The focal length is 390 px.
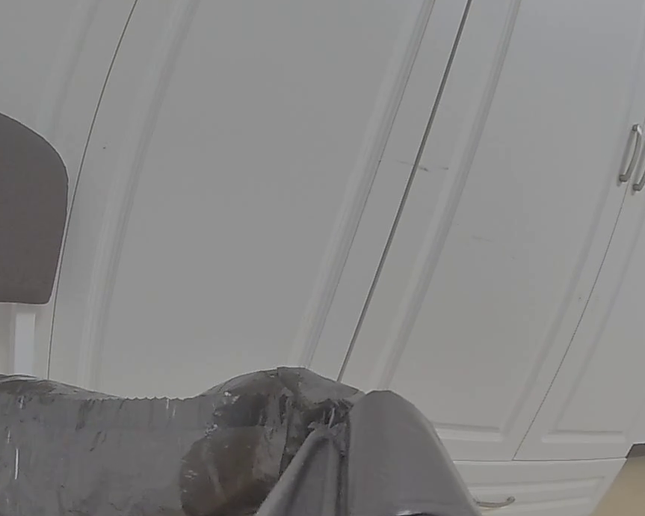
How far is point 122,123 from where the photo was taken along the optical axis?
0.418 metres

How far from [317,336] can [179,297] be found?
186 millimetres

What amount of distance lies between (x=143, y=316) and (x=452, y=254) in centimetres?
42.2

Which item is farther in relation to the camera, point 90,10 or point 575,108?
point 575,108

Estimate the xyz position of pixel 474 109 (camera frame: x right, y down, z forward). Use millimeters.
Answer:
(204, -199, 476)

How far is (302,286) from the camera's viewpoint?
0.499 m

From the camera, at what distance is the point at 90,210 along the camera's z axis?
435 mm

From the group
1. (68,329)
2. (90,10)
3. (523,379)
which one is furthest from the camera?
(523,379)

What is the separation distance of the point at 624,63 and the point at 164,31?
70.3 centimetres

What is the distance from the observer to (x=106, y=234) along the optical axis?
44.5 centimetres

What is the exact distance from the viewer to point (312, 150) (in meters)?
0.460

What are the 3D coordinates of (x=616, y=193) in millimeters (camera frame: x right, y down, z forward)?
(497, -105, 545)

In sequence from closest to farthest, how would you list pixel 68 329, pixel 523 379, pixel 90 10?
pixel 90 10
pixel 68 329
pixel 523 379

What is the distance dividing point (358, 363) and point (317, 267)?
0.154m

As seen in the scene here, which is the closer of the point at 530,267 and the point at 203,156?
the point at 203,156

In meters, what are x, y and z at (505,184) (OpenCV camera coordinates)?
(0.260, -0.103, 0.509)

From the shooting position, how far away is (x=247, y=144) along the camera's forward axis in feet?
1.466

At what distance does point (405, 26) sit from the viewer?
0.437 metres

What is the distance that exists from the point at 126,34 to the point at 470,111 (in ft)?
1.469

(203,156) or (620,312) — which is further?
(620,312)

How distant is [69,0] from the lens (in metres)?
0.368

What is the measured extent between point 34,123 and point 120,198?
0.491ft

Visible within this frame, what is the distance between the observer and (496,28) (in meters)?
0.451
